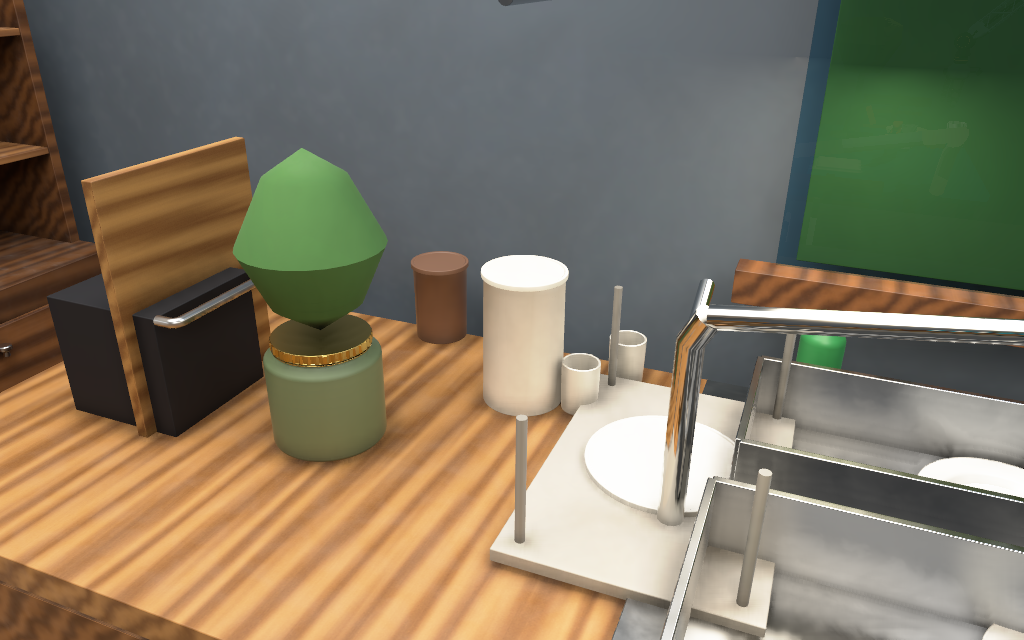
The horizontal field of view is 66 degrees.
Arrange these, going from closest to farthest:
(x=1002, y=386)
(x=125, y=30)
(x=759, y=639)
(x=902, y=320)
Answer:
1. (x=902, y=320)
2. (x=759, y=639)
3. (x=1002, y=386)
4. (x=125, y=30)

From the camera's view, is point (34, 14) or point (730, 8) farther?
point (34, 14)

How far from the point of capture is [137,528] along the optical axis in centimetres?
106.0

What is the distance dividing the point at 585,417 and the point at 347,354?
0.40 metres

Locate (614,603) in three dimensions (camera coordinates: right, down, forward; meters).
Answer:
(0.124, 0.343, 0.945)

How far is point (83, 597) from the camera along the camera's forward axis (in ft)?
3.19

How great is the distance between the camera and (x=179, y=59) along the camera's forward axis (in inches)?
70.08

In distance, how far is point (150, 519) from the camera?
1077 mm

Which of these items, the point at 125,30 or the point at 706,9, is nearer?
the point at 706,9

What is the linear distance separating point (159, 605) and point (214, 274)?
585 millimetres

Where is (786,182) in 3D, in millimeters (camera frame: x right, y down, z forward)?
(486, -243, 1385)

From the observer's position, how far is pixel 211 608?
3.058 ft

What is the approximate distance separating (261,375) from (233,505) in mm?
373

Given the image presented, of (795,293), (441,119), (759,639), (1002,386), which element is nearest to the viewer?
(759,639)

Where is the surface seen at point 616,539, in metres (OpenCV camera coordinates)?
(0.135, 0.284, 1.012)

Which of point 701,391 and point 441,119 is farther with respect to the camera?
point 441,119

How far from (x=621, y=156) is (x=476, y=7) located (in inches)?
15.41

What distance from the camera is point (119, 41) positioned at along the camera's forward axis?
1825mm

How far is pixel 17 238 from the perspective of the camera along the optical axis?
194.2 centimetres

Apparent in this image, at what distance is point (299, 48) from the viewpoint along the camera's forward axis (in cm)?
165.1

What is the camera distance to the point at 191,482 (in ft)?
3.78

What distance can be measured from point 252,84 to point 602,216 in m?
0.84

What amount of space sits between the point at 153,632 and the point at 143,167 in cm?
65.0
